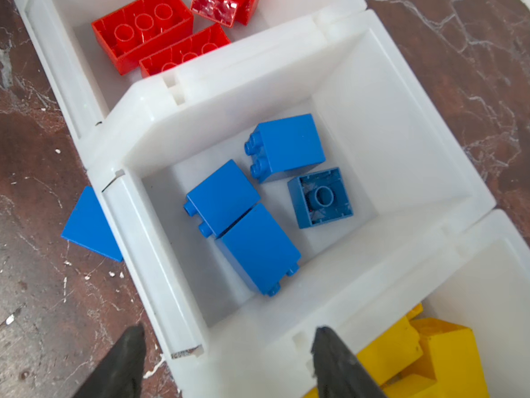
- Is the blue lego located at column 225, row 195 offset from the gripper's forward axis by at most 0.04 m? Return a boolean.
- true
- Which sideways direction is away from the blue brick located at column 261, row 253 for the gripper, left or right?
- left
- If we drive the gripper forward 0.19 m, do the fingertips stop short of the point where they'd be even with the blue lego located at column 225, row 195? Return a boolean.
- false
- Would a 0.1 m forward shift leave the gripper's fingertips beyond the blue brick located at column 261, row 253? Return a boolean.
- true
